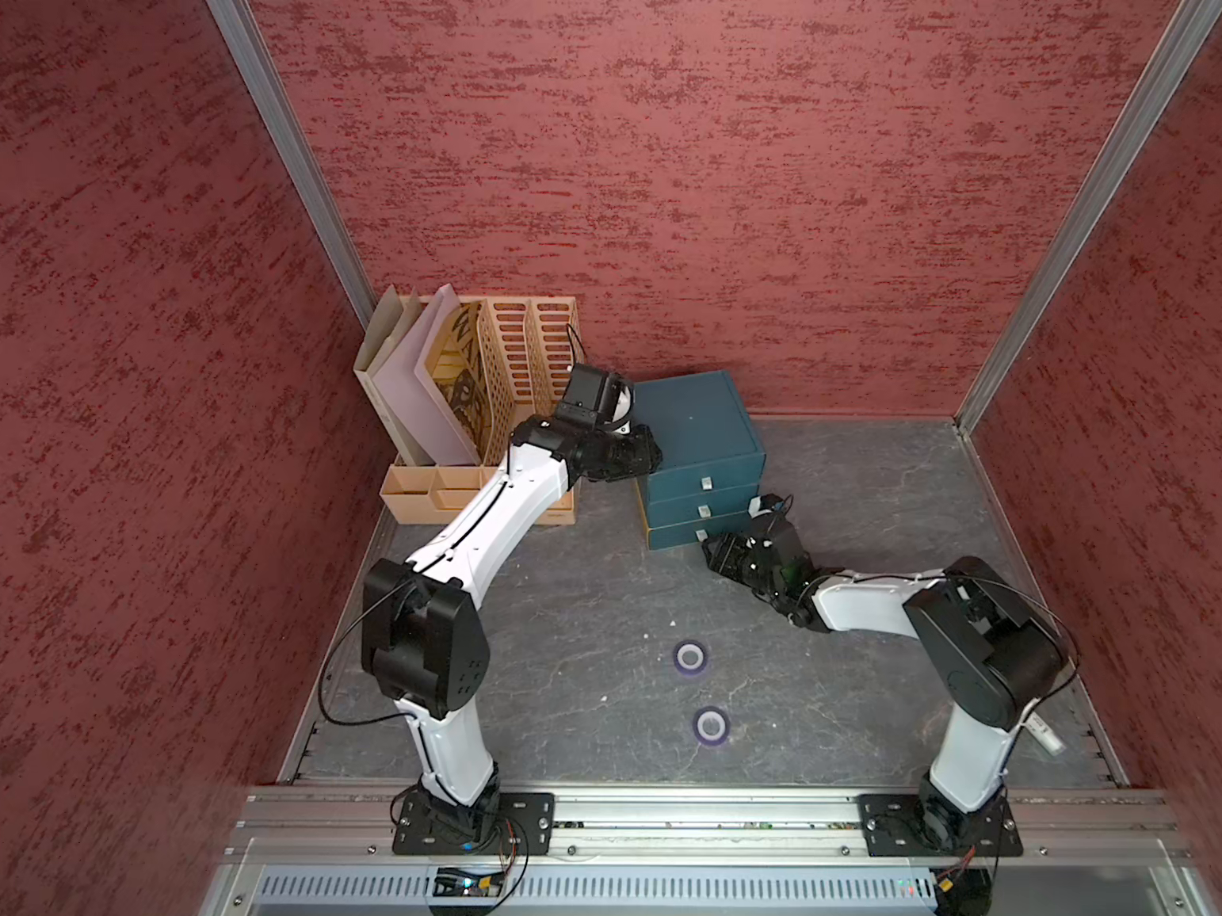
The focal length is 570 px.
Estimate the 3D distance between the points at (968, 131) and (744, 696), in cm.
88.8
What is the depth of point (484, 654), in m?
0.523
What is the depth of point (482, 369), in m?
1.051
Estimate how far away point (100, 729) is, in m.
0.570
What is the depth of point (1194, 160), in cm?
73.9
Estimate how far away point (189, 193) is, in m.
0.673
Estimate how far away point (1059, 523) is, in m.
0.982
